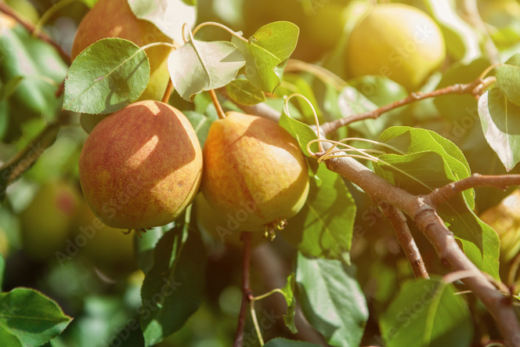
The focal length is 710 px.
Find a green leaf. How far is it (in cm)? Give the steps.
Position in the image: (172, 283)
Opposite edges: (153, 345), (189, 229)
Span in the image = √((189 - 153)² + (345 - 229)²) = 121 px
Physical span ≈ 7.2 cm
Depth = focal length · physical span / span in the image = 710 · 7.2 / 121 = 42.2 cm
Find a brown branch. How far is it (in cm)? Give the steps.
Position in the image: (402, 103)
Opposite edges: (321, 128), (487, 81)
Span in the image = √((487 - 321)² + (128 - 81)²) = 173 px
Physical span ≈ 9.5 cm
Depth = focal length · physical span / span in the image = 710 · 9.5 / 173 = 39.0 cm
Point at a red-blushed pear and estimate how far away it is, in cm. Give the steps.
Position in the image: (140, 166)
Opposite edges: (106, 222), (175, 108)
Span in the image = √((175 - 106)² + (222 - 108)²) = 133 px
Physical span ≈ 6.4 cm
Depth = focal length · physical span / span in the image = 710 · 6.4 / 133 = 34.2 cm
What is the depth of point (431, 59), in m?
0.496
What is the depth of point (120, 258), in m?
0.582
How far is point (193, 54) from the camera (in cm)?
35.6
